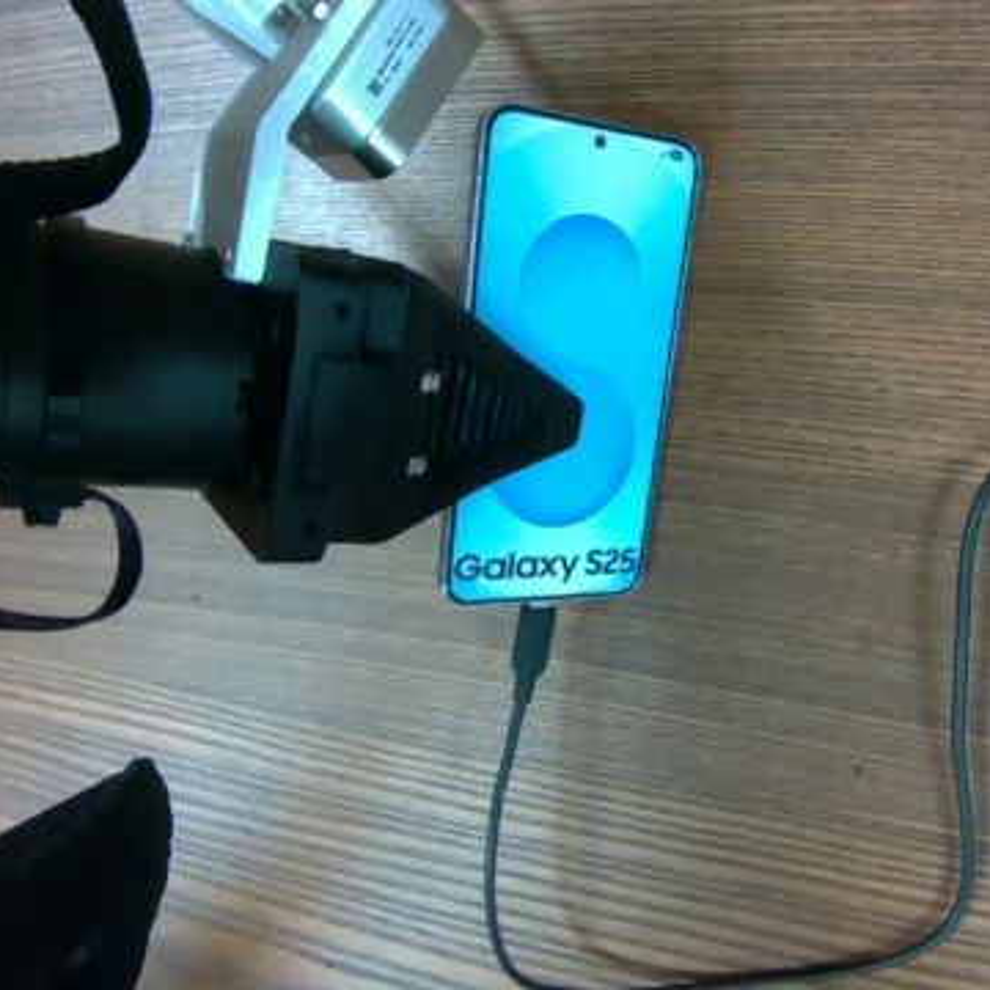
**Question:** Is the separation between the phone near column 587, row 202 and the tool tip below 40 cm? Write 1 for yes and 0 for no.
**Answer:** 1

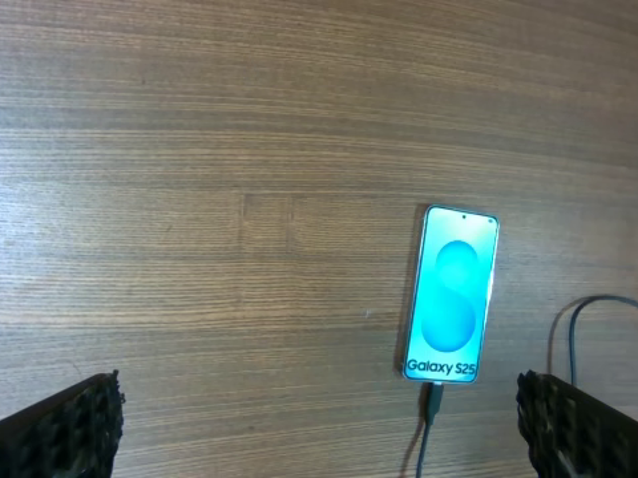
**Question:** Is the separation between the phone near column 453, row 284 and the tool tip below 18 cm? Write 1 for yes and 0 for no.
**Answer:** 0

